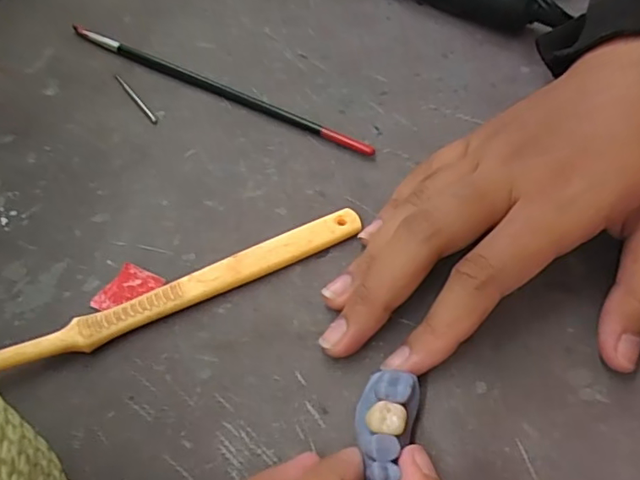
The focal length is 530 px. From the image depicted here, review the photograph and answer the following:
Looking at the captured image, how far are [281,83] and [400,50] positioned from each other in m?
0.066

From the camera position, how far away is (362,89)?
0.257 m

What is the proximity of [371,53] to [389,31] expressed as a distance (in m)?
0.021

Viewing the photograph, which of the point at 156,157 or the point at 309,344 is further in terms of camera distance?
the point at 156,157

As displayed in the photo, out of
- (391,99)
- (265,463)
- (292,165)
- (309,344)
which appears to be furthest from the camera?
(391,99)

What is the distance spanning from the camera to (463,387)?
174 mm

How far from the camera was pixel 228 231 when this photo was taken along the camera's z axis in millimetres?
207

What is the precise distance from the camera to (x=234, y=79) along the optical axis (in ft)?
0.841

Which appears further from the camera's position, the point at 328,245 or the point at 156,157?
the point at 156,157

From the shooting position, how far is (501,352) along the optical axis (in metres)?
0.181

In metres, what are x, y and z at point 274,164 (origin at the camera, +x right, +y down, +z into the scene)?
(-0.020, -0.033, 0.227)

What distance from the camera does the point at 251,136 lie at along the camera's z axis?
0.236 m

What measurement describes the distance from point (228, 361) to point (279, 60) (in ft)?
0.530

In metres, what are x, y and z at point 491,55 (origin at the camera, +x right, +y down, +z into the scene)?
(0.090, -0.097, 0.275)

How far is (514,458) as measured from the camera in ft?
0.530

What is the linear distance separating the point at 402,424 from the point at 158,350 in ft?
0.276

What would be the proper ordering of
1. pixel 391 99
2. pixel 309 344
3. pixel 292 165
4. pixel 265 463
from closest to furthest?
pixel 265 463 < pixel 309 344 < pixel 292 165 < pixel 391 99

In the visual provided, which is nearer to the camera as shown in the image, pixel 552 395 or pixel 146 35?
pixel 552 395

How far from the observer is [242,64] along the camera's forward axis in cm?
26.4

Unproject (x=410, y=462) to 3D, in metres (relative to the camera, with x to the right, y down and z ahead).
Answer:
(0.025, 0.061, 0.145)

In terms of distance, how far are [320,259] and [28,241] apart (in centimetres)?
11.2

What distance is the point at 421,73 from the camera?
26.5cm
